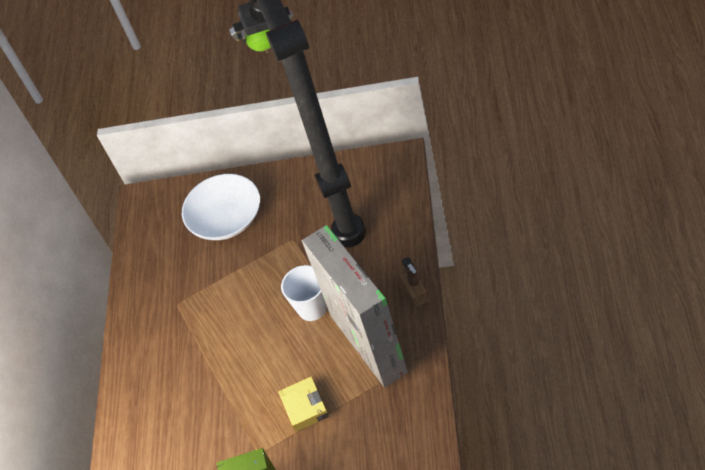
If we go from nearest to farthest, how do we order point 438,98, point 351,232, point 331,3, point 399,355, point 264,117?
point 399,355
point 351,232
point 264,117
point 438,98
point 331,3

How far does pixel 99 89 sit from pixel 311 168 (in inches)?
56.98

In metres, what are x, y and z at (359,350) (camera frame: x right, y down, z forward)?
(0.014, 0.229, 2.128)

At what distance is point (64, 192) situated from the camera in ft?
8.281

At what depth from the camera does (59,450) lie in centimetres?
228.1

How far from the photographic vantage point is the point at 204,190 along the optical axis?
8.039 feet

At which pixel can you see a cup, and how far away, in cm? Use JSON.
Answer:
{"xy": [304, 291], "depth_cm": 224.4}

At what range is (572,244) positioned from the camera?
115.90 inches

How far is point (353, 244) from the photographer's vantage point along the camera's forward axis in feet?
7.575

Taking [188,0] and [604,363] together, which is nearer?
[604,363]

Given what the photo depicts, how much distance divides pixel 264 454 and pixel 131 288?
62.3 cm

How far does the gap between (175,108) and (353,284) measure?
1.781 m

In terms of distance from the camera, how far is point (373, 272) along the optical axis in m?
2.269

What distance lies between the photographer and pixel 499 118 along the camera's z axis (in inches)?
127.96

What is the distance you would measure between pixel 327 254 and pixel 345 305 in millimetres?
99

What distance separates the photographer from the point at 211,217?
243.3 centimetres

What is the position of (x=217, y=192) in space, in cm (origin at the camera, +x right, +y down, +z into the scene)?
(-30.9, -9.6, 245.6)

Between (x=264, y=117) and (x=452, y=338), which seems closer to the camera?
(x=264, y=117)
